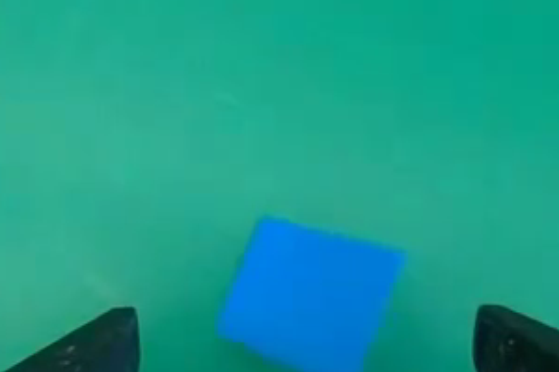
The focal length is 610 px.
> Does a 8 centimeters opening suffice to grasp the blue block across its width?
yes
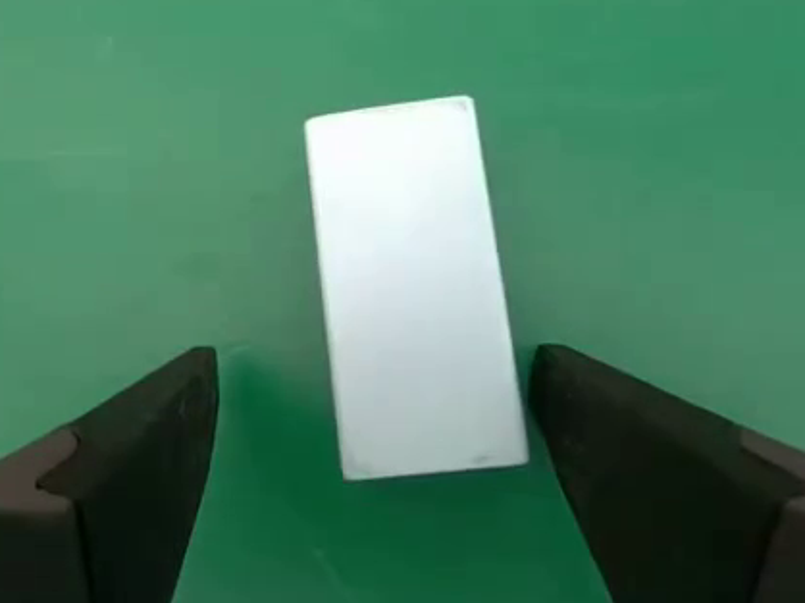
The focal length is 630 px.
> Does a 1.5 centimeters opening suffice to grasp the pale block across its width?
no
